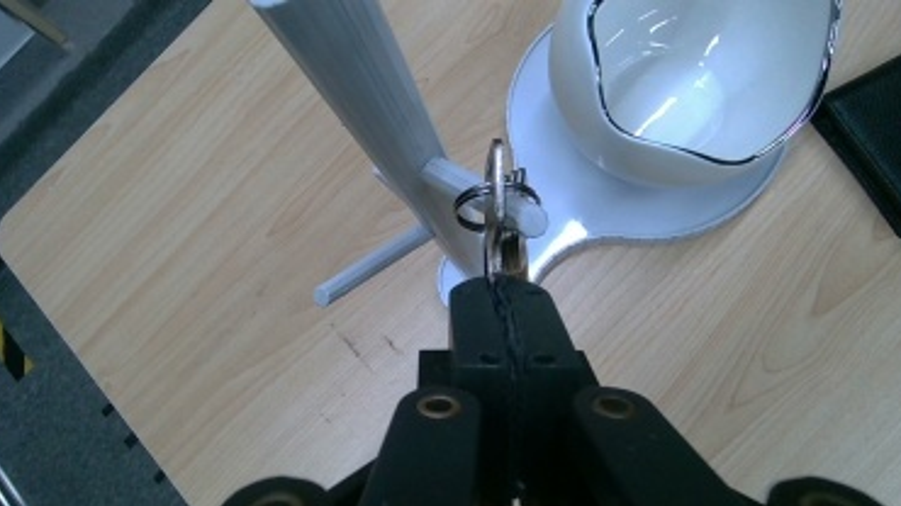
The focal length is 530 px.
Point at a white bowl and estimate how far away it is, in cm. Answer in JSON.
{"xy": [690, 79], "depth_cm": 31.9}
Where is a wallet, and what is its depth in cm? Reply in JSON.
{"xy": [882, 120], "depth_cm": 29.6}
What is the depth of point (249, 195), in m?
0.374
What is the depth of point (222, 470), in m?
0.340
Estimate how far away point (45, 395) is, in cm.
106.8
